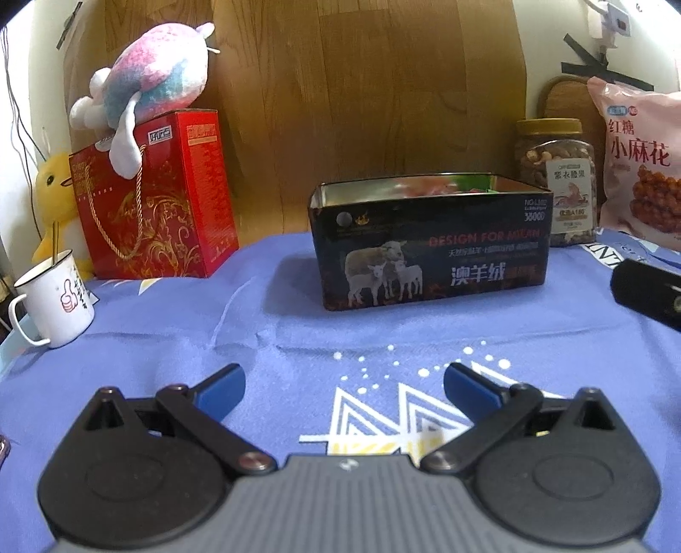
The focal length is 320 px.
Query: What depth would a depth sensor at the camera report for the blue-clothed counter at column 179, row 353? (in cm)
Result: 20.6 cm
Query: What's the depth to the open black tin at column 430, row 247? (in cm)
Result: 22.5 cm
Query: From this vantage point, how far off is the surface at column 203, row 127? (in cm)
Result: 30.4 cm
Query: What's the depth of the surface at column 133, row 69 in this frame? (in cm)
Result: 20.6 cm
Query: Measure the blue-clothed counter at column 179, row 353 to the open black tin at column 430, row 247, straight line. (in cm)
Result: 20.1 cm
